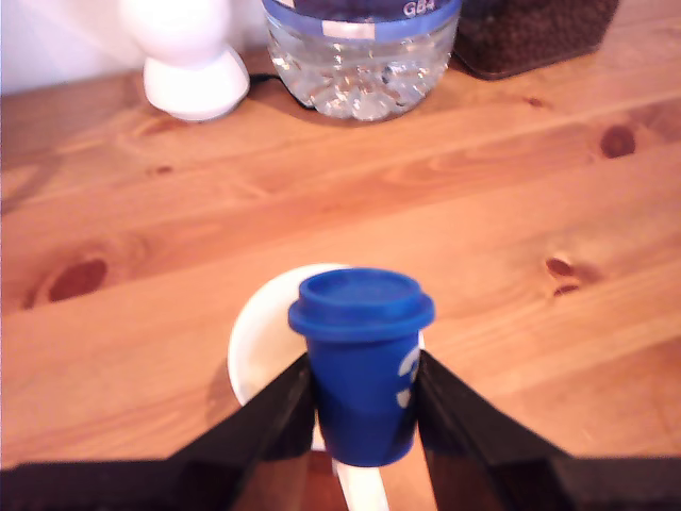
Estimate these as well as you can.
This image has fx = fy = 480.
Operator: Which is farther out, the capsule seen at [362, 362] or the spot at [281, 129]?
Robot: Probably the spot at [281, 129].
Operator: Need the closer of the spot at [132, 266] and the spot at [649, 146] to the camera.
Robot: The closer one is the spot at [132, 266].
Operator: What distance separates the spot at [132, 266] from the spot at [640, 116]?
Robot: They're about 16.1 inches apart.
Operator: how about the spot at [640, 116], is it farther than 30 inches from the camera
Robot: No
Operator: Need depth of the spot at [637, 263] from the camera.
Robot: Approximately 12.4 inches.
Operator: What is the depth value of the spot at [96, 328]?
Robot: Somewhere near 11.7 inches.
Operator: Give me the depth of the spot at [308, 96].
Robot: Estimated at 15.4 inches.
